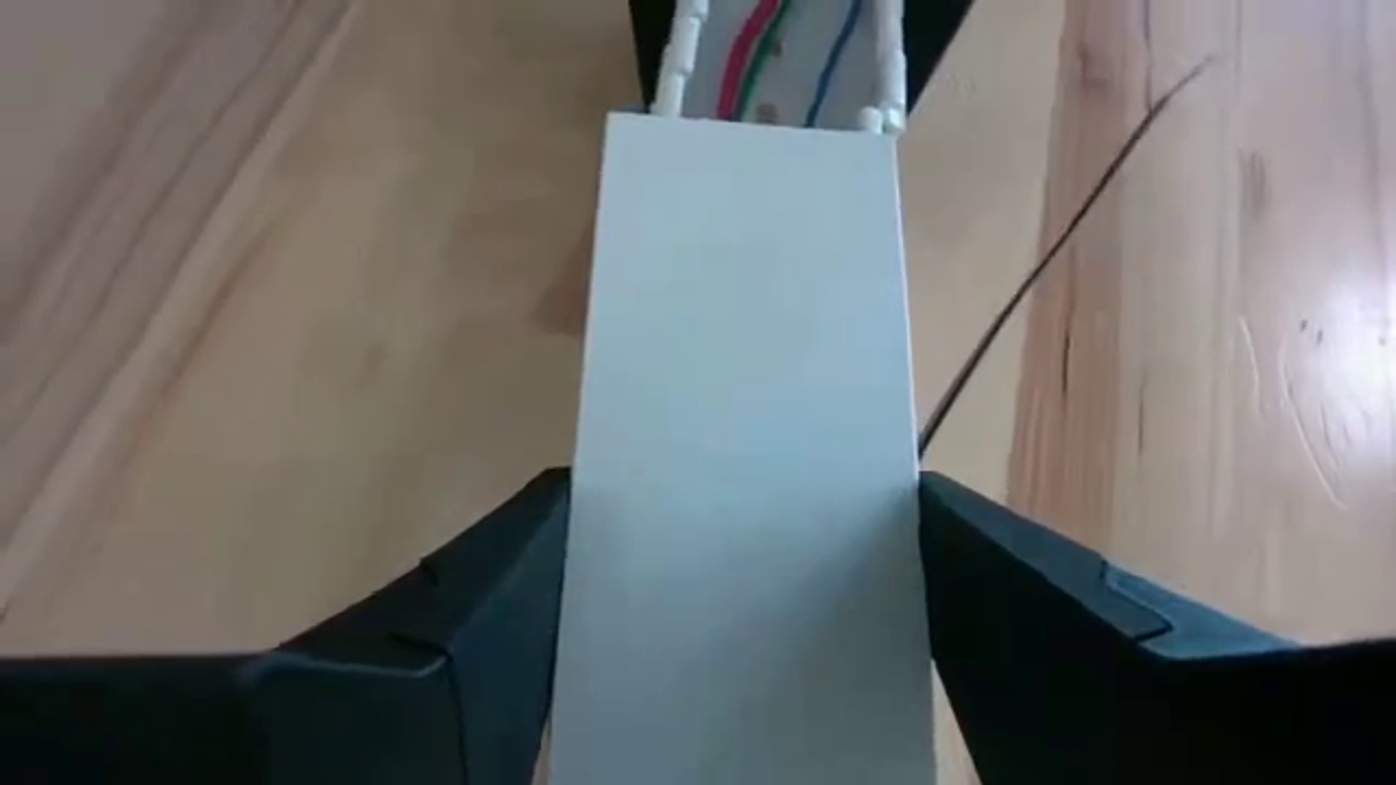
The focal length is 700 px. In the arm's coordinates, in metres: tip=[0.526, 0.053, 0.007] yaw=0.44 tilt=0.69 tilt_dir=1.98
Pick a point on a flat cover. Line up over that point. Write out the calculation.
Flat cover: pixel (742, 415)
Spot straight below the gripper: (765, 507)
Error right in the image ≈ -0.006 m
Error up in the image ≈ 0.009 m
Image right, in the arm's axes = (cos(yaw), sin(yaw)) = (cos(0.44), sin(0.44)) = (0.905, 0.426)
Image up, in the arm's axes = (-sin(yaw), cos(yaw)) = (-0.426, 0.905)
Move = error right × image right + error up × image up = -0.006 × (0.905, 0.426) + 0.009 × (-0.426, 0.905) = (-0.009, 0.006) m
Goal = tip + move = (0.526, 0.053) + (-0.009, 0.006) = (0.517, 0.059) m
Length of the move = √((-0.009)² + 0.006²) = 0.011 m
Lined up to begin with (within 0.02 m)? 0.011 < 0.02, so yes
